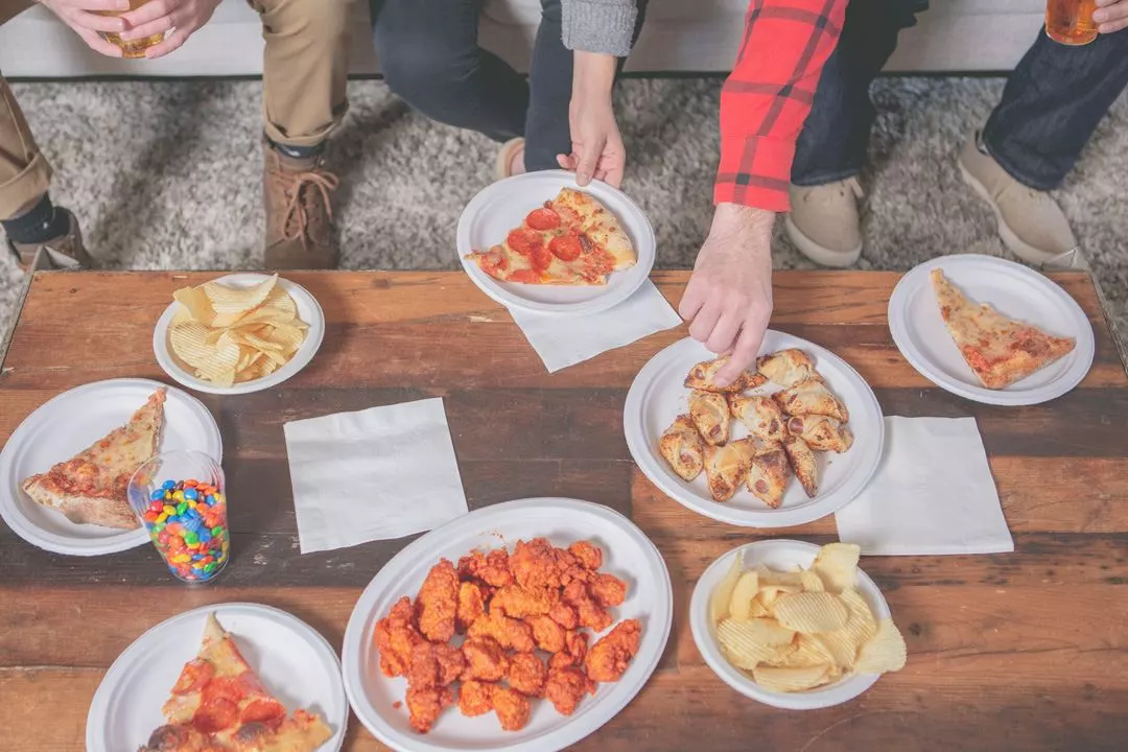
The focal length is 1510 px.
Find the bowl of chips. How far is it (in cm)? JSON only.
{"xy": [793, 624], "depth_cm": 133.0}
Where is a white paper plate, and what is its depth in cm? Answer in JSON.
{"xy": [745, 508], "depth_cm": 146.3}
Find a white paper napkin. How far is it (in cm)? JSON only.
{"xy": [374, 474], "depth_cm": 147.5}
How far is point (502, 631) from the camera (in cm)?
134.8
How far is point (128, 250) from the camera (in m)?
2.128
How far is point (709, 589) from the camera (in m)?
1.382
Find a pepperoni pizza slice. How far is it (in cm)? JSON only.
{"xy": [562, 244], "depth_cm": 166.1}
